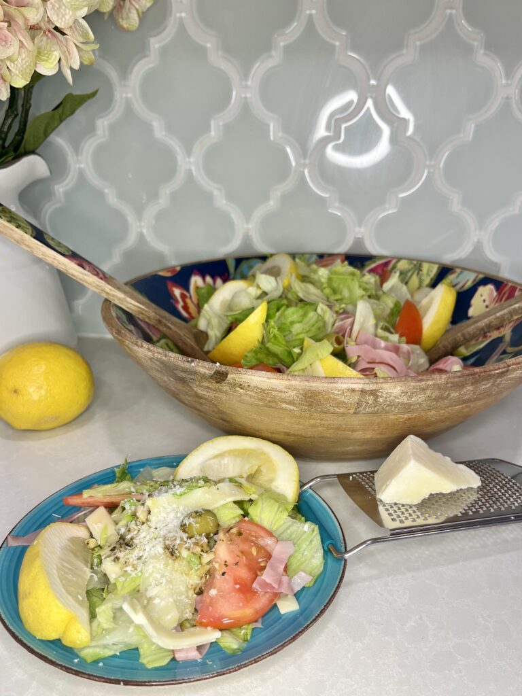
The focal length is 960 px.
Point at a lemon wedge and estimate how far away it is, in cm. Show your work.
Pixel: (243, 463)
Endpoints: (187, 455), (298, 472)
Apparent size = √((298 − 187)² + (472 − 455)²) = 112 px
Physical size ≈ 7.3 cm
Distance from the camera = focal length × physical size ÷ apparent size = 960 × 7.3 ÷ 112 = 62.6 cm
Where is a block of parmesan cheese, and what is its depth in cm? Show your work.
Pixel: (419, 474)
Endpoints: (375, 475), (474, 472)
Apparent size = √((474 − 375)² + (475 − 472)²) = 99 px
Physical size ≈ 6.3 cm
Distance from the camera = focal length × physical size ÷ apparent size = 960 × 6.3 ÷ 99 = 61.1 cm
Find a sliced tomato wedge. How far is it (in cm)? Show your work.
Pixel: (237, 577)
Endpoints: (223, 627), (253, 523)
Apparent size = √((253 − 223)² + (627 − 523)²) = 108 px
Physical size ≈ 6.1 cm
Distance from the camera = focal length × physical size ÷ apparent size = 960 × 6.1 ÷ 108 = 54.2 cm
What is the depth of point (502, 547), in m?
0.62
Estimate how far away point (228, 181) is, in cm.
86.9
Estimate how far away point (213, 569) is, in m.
0.55
